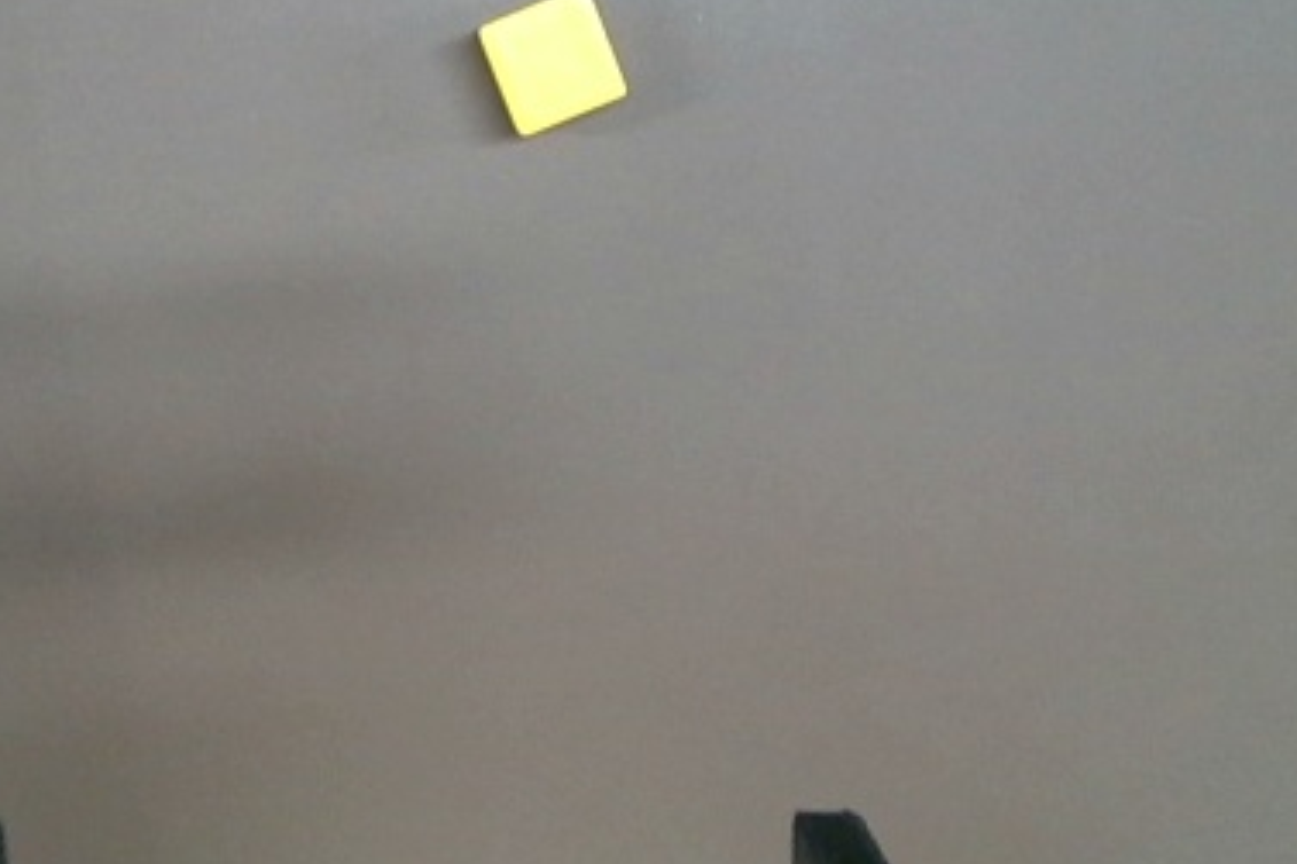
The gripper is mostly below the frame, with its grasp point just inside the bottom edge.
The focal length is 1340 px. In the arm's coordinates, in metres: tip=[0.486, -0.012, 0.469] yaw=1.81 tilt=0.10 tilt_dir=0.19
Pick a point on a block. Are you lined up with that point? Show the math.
Block: at (552, 60)
Going straight down, the gripper lands at: (461, 265)
Error right in the image ≈ 0.040 m
Error up in the image ≈ 0.094 m
Image right, in the arm's axes = (cos(yaw), sin(yaw)) = (cos(1.81), sin(1.81)) = (-0.237, 0.972)
Image up, in the arm's axes = (-sin(yaw), cos(yaw)) = (-0.972, -0.237)
Move = error right × image right + error up × image up = 0.040 × (-0.237, 0.972) + 0.094 × (-0.972, -0.237) = (-0.101, 0.017) m
New position = tip + move = (0.486, -0.012) + (-0.101, 0.017) = (0.385, 0.005) m
Length of the move = √((-0.101)² + 0.017²) = 0.102 m
Lined up (within 0.02 m)? 0.102 ≥ 0.02, so no
